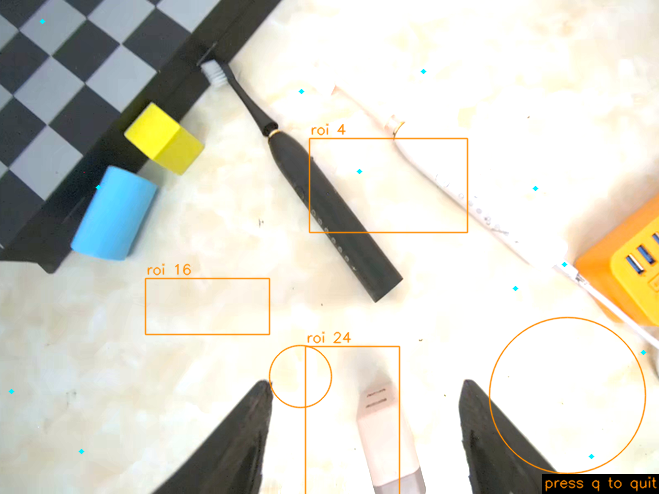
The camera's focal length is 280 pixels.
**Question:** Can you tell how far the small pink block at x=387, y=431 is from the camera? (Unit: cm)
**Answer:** approximately 14.7 cm

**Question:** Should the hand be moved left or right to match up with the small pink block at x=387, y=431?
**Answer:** right

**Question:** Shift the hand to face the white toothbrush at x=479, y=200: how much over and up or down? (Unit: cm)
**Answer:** 7.5 cm to the right / 2.7 cm up

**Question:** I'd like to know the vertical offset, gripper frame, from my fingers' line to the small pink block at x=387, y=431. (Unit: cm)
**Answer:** 6.3 cm down

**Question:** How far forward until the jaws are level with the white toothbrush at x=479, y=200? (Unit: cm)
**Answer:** approximately 11.4 cm

